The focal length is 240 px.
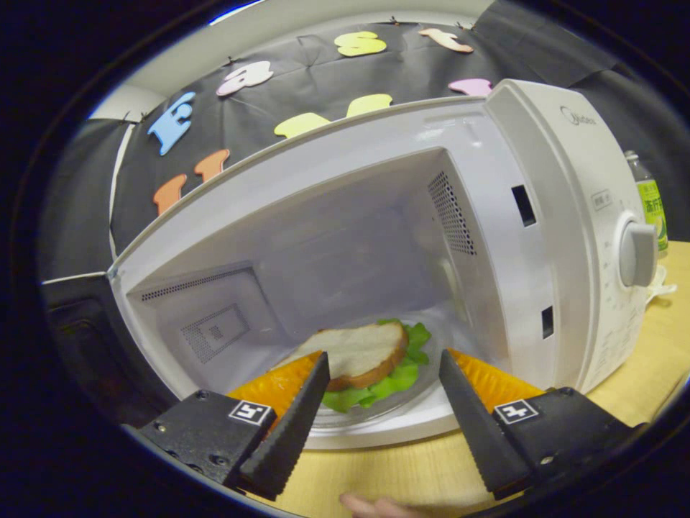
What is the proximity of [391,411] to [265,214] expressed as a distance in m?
0.178

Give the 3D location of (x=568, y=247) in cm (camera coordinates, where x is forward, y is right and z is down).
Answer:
(7.7, 11.4, -0.8)

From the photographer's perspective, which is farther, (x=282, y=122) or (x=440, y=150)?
(x=282, y=122)

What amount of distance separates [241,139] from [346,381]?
707 millimetres

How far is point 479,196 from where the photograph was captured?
95mm

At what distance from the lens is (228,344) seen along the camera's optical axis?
10.28 inches

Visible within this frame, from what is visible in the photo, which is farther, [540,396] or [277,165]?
[277,165]

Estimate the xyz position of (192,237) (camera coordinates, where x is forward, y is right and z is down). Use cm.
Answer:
(11.6, -9.2, -1.5)

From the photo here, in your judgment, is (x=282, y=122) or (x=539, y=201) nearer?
(x=539, y=201)

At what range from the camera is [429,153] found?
9.8 cm

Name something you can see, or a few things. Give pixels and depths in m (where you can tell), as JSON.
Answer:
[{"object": "glass plate", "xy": [422, 383]}, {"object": "microwave", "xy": [547, 216], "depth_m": 0.084}]

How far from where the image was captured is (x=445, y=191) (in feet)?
0.407

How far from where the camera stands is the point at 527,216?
9.1 cm

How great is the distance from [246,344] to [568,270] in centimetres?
37.3

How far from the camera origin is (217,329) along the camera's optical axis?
0.259 m

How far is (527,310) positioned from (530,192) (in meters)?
0.076

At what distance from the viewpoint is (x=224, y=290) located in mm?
310

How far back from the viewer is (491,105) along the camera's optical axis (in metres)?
0.080
